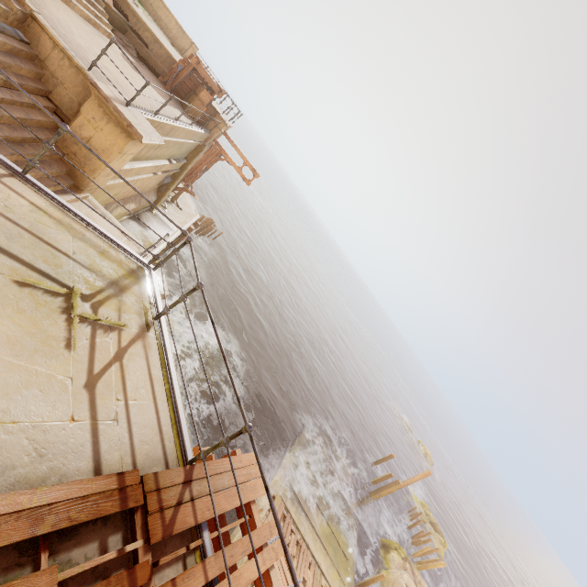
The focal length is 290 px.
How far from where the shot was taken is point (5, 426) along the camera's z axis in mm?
2410

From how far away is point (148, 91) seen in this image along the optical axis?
36.3ft

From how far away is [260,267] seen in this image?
136 feet

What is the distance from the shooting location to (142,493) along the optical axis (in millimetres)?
2873

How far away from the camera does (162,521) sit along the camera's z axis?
2.88 metres

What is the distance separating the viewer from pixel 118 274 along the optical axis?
15.1 ft

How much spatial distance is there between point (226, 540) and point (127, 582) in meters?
1.68

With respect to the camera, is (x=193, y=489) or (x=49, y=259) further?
(x=49, y=259)

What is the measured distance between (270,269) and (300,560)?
35.8m

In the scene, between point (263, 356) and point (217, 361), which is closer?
point (217, 361)

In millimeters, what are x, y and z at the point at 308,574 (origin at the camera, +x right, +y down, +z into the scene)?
(663, 12309, 12852)

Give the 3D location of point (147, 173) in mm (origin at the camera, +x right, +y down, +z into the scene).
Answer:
(-6651, -5442, 13344)

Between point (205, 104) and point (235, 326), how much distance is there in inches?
609

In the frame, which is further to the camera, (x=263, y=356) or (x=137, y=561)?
(x=263, y=356)

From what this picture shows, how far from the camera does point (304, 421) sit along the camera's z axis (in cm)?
2448

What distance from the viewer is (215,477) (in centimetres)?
372

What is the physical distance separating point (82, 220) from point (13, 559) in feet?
13.6

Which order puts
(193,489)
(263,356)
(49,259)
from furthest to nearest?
1. (263,356)
2. (49,259)
3. (193,489)

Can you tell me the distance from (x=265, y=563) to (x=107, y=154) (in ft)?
29.4

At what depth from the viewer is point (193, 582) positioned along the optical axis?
2.78 meters

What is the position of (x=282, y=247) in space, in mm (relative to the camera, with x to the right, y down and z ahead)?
(-2554, -10317, 65375)

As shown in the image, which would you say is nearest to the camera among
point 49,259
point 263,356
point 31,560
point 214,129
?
point 31,560

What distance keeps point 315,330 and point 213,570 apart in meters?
43.5
